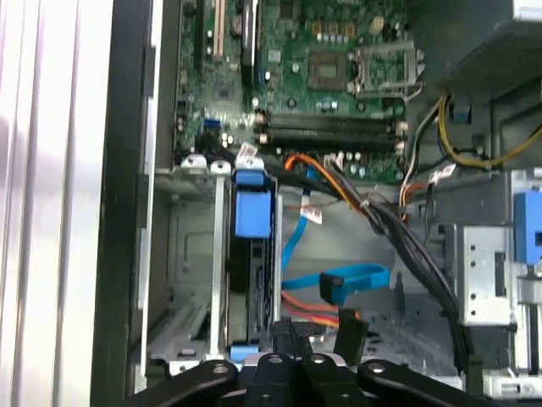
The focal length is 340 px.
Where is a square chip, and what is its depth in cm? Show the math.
Location: (326, 65)
Edges: (327, 90), (329, 52)
Apparent size = sqrt((329 - 327)^2 + (90 - 52)^2) = 38 px
Real size ≈ 4.3 cm
Depth = focal length * real size / apparent size = 340 * 4.3 / 38 = 38.5 cm
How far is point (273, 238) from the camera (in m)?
0.218
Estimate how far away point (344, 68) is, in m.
0.362
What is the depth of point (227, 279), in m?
0.209
